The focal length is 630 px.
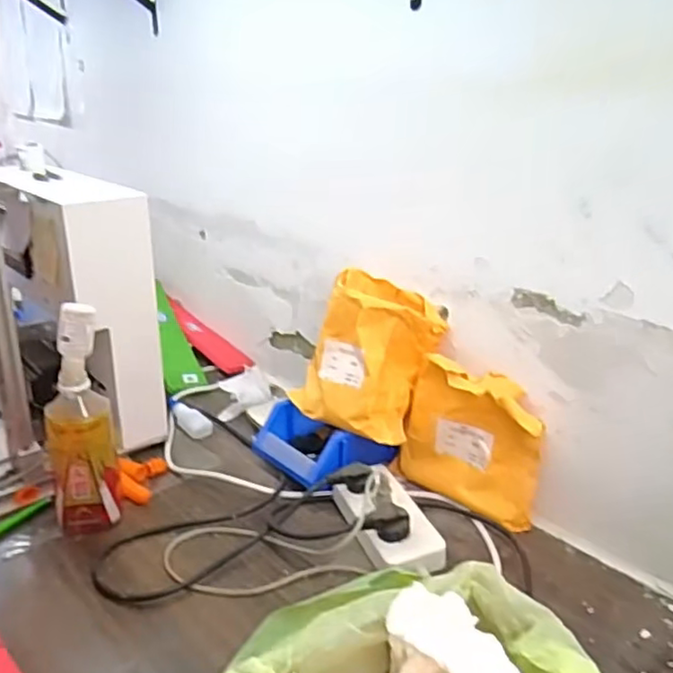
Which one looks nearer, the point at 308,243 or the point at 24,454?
the point at 24,454

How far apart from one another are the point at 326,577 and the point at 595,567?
0.283 m

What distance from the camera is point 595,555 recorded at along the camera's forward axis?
26.26 inches

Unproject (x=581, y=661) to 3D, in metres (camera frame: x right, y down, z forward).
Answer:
(0.169, 0.224, 0.431)

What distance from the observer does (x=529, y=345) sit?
0.675 meters

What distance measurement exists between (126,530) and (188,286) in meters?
0.601

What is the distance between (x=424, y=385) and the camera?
0.754 m

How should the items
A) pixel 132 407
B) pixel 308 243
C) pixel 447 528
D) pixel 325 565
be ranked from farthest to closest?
pixel 308 243 → pixel 132 407 → pixel 447 528 → pixel 325 565

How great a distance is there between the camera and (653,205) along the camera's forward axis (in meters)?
0.560

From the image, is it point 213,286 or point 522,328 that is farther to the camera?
point 213,286

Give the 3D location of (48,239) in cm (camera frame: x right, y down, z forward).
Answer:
(-33.2, -11.2, 72.1)

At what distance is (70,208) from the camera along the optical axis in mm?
672

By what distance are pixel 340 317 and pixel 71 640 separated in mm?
438

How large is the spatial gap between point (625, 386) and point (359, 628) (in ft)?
1.148

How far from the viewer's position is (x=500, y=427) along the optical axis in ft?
2.297

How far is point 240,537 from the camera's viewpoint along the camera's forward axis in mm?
691

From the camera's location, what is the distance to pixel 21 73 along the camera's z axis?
1.562m

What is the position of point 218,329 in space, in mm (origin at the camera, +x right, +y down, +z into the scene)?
(-220, -13, 1166)

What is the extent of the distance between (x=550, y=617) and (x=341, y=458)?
1.097 ft

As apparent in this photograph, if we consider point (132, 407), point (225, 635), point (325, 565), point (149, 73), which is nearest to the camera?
point (225, 635)

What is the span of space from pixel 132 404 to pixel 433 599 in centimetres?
48.2

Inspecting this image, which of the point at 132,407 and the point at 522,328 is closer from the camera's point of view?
the point at 522,328

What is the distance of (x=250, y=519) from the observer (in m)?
0.717
